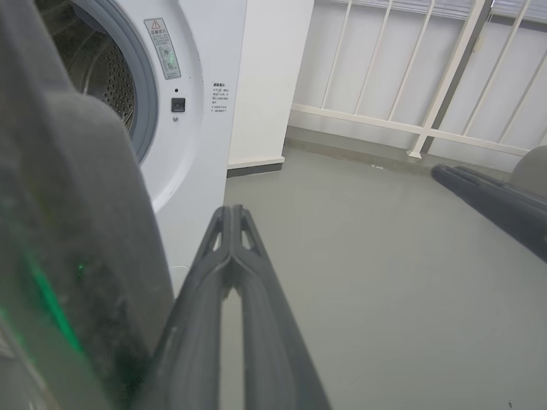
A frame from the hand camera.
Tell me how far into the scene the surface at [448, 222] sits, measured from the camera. About 131 cm.
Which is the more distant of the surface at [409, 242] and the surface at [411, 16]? The surface at [411, 16].
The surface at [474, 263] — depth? 108 cm from the camera.
